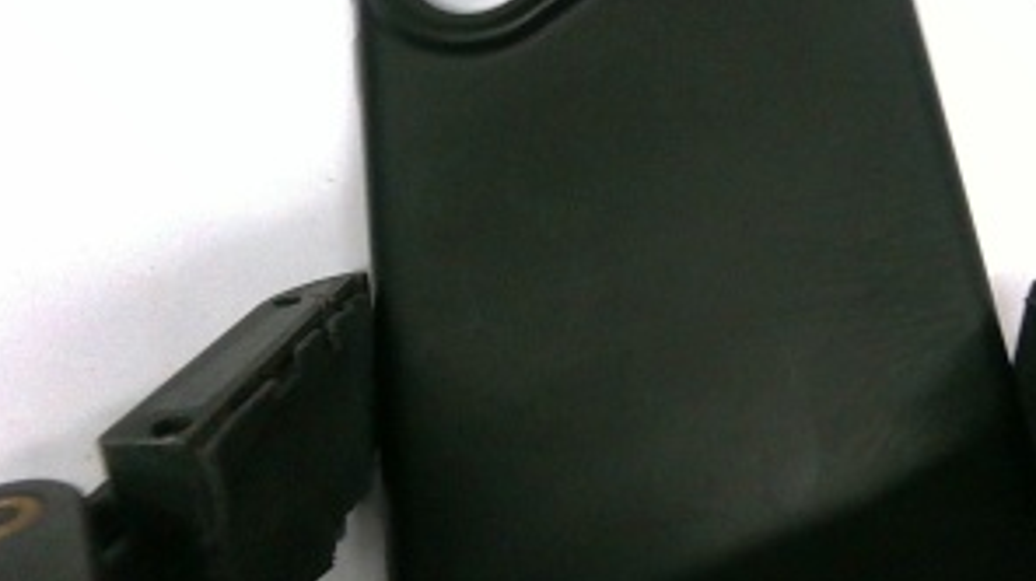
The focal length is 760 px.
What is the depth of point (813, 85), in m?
0.094
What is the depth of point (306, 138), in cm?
10.8
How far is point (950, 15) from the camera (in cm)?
11.2
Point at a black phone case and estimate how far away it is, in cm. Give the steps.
Position in the image: (719, 526)
Edges: (378, 313), (986, 278)
Size in the image = √((986 - 378)² + (313 - 278)²) = 609 px
Real size ≈ 7.1 cm
Depth = focal length · real size / size in the image = 760 · 7.1 / 609 = 8.9 cm
